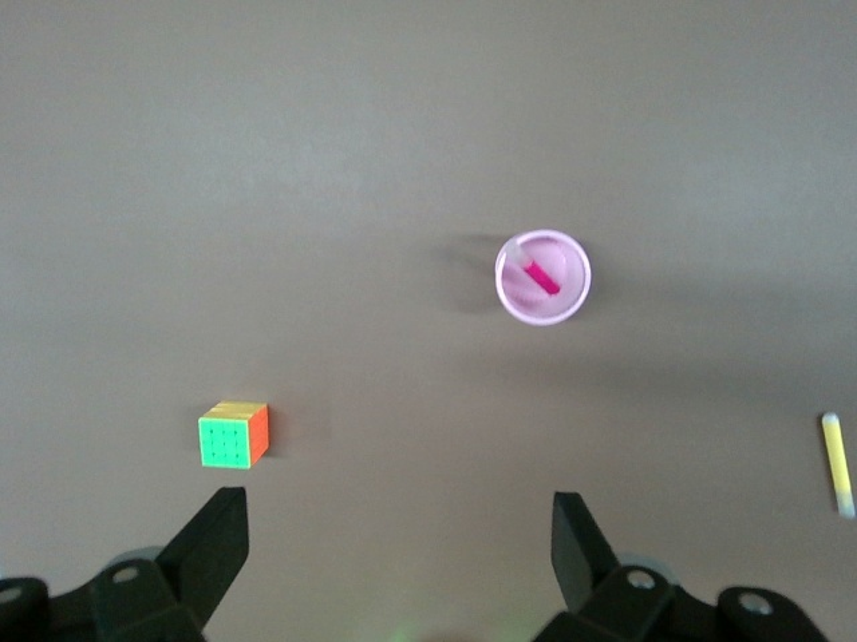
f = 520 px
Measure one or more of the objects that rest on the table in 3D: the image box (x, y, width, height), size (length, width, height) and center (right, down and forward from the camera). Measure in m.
- colorful puzzle cube: [198, 401, 71, 68], [0.068, 0.067, 0.056], [-0.229, 0.133, 0.625] m

